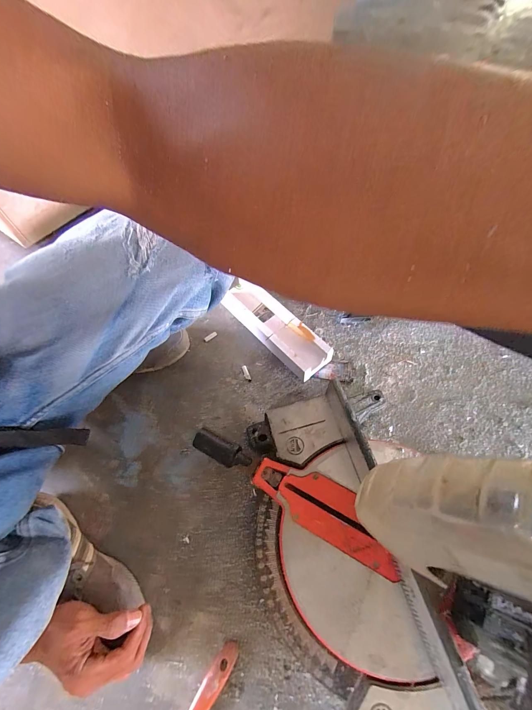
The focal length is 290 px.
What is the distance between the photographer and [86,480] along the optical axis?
482 millimetres

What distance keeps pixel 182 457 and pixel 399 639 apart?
1.266ft

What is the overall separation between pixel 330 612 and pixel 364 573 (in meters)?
0.061

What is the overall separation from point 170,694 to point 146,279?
0.513 meters

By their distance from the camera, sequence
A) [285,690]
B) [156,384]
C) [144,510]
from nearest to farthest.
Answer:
[285,690] → [144,510] → [156,384]

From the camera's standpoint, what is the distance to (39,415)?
327 millimetres

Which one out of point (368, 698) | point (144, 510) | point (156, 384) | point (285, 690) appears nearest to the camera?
point (368, 698)

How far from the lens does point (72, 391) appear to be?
1.074 feet

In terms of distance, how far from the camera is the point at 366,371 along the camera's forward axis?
0.562 m

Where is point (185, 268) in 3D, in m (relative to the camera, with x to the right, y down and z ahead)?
(-0.078, -0.079, 0.290)

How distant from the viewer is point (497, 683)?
23.0 centimetres

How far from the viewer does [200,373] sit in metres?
0.586

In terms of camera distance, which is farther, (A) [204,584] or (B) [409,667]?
(A) [204,584]

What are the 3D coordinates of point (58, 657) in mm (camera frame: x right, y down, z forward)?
(-221, 323, 275)

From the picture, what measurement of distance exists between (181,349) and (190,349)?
32 mm

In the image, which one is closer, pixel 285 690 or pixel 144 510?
pixel 285 690

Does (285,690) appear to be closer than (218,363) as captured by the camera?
Yes

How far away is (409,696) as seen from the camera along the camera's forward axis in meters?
0.271

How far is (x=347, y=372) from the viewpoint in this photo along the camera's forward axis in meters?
0.553

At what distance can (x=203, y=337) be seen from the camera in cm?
63.4

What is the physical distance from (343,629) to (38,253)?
52.5 cm

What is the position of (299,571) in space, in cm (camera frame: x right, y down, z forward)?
(4.2, 28.1, 34.2)

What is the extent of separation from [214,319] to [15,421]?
0.409m
